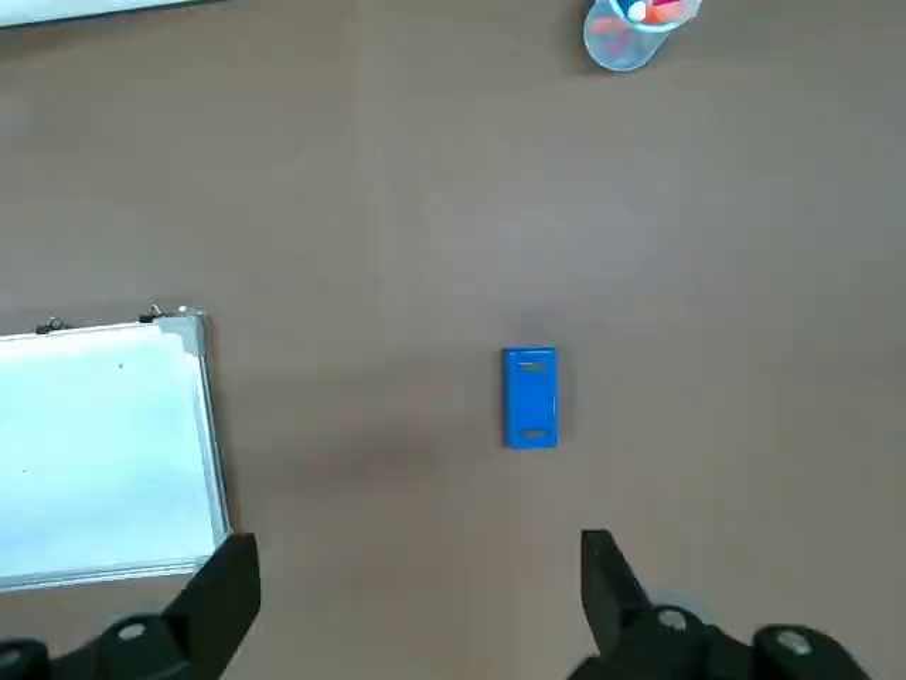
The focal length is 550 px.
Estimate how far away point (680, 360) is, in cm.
60.9
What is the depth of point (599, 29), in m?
0.54
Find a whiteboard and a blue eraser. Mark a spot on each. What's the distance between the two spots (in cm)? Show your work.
Whiteboard: pixel (111, 480), depth: about 62.5 cm
Blue eraser: pixel (530, 367), depth: about 58.4 cm
Difference in the image plane: about 49.3 cm
Depth difference = 62.5 - 58.4 = 4.1 cm
Distance = sqrt(difference in the image plane^2 + depth difference^2) = sqrt(49.3^2 + 4.1^2) = 49.5 cm
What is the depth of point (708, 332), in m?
0.61
